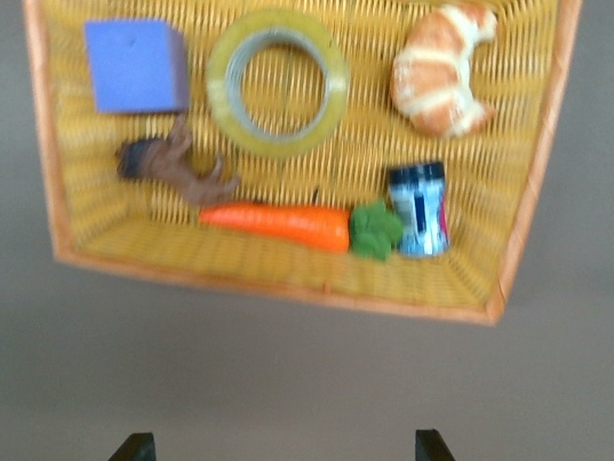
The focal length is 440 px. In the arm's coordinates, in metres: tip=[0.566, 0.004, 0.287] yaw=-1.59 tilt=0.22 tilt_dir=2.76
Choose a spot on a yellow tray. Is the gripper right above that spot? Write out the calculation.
Yellow tray: pixel (113, 225)
Going straight down, the gripper lands at: (322, 253)
Offset right in the image: about -0.195 m
Offset up in the image: about 0.027 m
Image right, in the arm's axes = (cos(yaw), sin(yaw)) = (cos(-1.59), sin(-1.59)) = (-0.019, -1.000)
Image up, in the arm's axes = (-sin(yaw), cos(yaw)) = (1.000, -0.019)
Move = offset right * image right + offset up * image up = -0.195 * (-0.019, -1.000) + 0.027 * (1.000, -0.019) = (0.031, 0.194) m
New position = tip + move = (0.566, 0.004) + (0.031, 0.194) = (0.597, 0.198) m
Distance to move = sqrt(0.031^2 + 0.194^2) = 0.196 m
Lined up (within 0.02 m)? 0.196 >= 0.02, so no
